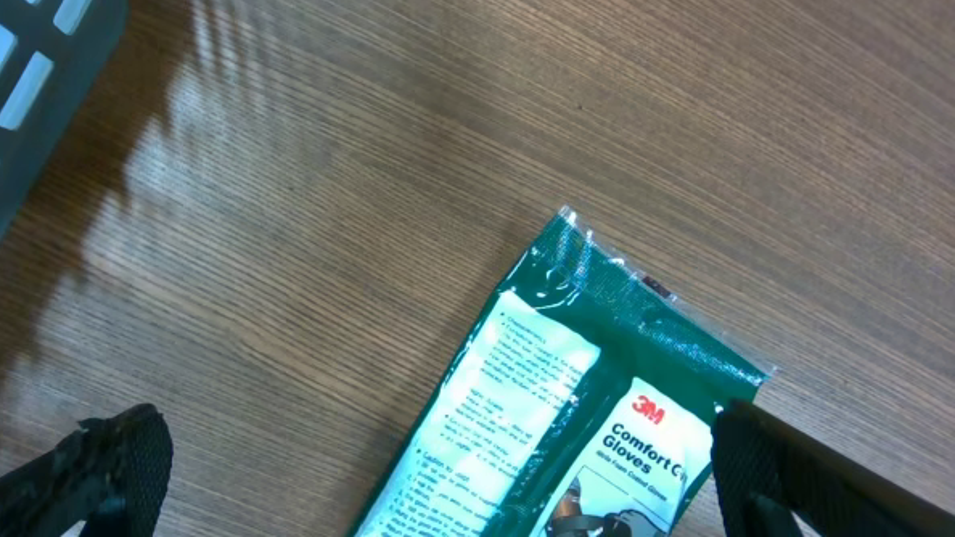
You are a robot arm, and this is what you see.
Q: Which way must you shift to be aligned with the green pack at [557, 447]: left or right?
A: Hmm, right.
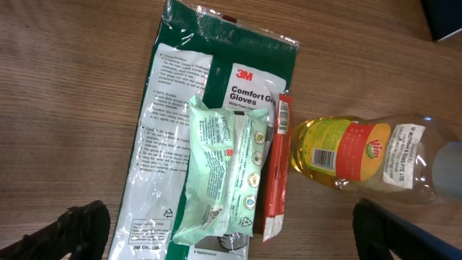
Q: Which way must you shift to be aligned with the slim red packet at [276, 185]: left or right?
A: Hmm, right.
